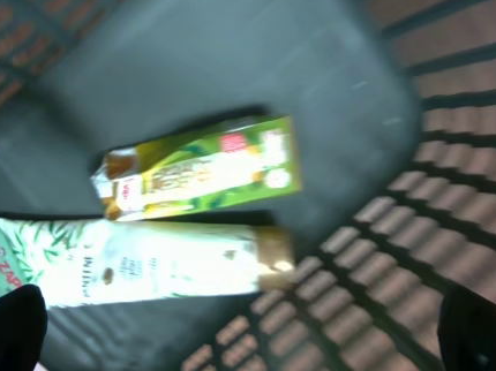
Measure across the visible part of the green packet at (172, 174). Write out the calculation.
Physical size ≈ 13.8 cm
Edges: (97, 190), (295, 150)
Apparent size = √((295 − 97)² + (190 − 150)²) = 202 px
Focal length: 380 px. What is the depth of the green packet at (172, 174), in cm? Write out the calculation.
Depth = focal length × physical size ÷ apparent size = 380 × 13.8 ÷ 202 = 26.0 cm
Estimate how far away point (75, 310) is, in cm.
8.2
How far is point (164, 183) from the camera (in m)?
0.252
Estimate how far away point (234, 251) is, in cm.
26.2
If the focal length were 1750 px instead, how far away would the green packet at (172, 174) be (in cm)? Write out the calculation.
Depth = focal length × physical size ÷ apparent size = 1750 × 13.8 ÷ 202 = 119.6 cm
